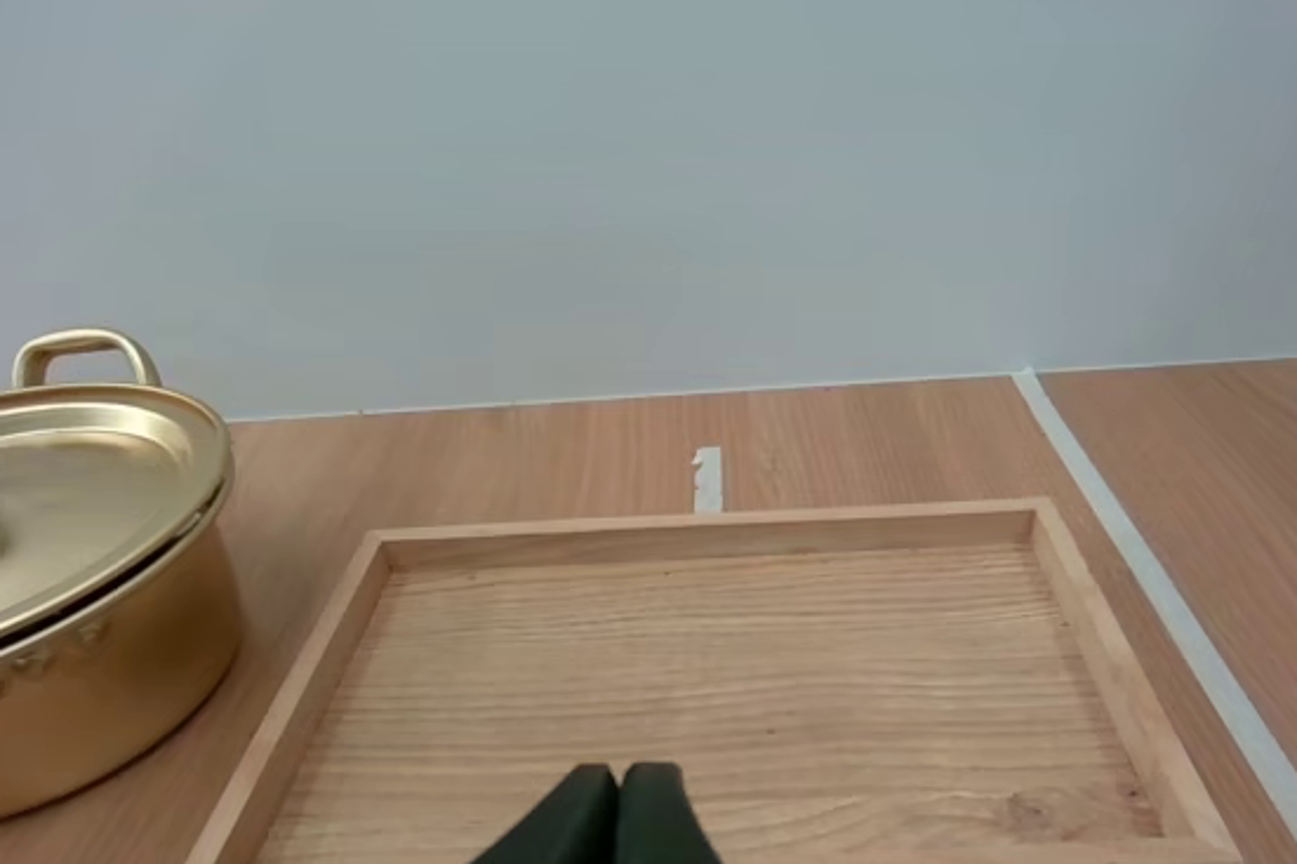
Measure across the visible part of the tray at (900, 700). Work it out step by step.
Real span ≈ 26.0 cm
Opposite edges: (249, 745), (1162, 710)
Span in pixels = √((1162 − 249)² + (745 − 710)²) = 914 px
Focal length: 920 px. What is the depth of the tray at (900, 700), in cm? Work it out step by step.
Distance from the camera = focal length × real span ÷ span in pixels = 920 × 26.0 ÷ 914 = 26.2 cm
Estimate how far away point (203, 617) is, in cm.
29.9
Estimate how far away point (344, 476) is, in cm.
43.2
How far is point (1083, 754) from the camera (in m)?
0.261
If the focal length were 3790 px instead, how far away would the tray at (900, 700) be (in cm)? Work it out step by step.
Distance from the camera = focal length × real span ÷ span in pixels = 3790 × 26.0 ÷ 914 = 107.8 cm
